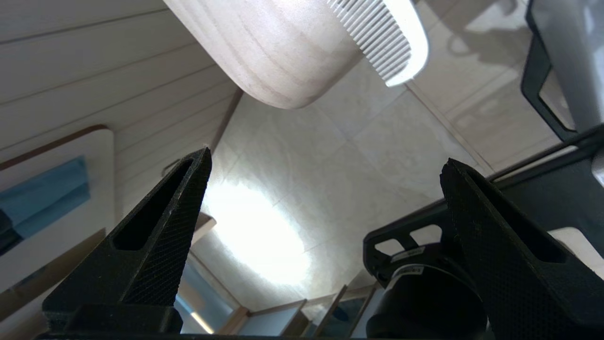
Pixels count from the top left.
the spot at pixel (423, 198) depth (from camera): 113.8 centimeters
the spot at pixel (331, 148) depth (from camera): 124.3 centimeters
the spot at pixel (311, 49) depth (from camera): 15.4 centimeters
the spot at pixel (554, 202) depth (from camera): 20.5 centimeters
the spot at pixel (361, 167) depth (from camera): 121.5 centimeters
